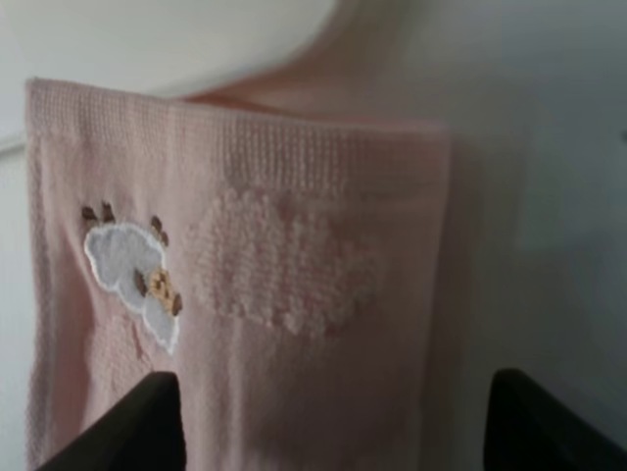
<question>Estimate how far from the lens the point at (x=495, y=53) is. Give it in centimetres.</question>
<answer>12.3 centimetres.</answer>
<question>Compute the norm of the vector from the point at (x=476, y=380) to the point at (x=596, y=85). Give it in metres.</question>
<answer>0.067 metres.</answer>
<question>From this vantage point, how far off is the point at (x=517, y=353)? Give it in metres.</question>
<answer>0.130 metres.</answer>
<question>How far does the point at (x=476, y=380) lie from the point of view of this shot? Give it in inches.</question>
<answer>5.4 inches.</answer>
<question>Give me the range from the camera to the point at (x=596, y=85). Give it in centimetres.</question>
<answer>11.2 centimetres.</answer>
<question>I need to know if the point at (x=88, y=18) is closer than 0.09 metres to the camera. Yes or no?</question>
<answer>No.</answer>
